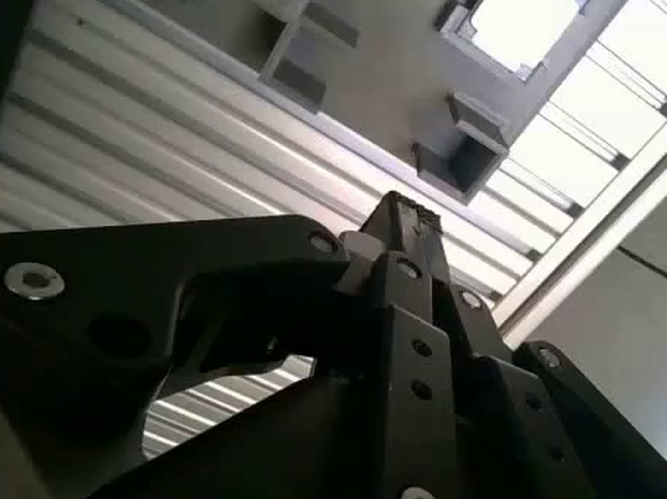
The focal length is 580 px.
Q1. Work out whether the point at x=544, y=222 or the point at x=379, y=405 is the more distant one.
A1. The point at x=544, y=222, by depth.

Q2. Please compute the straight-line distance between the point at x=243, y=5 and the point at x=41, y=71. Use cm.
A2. The distance is about 12.0 centimeters.

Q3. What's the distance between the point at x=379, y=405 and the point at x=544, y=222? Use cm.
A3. My estimate is 31.6 centimeters.

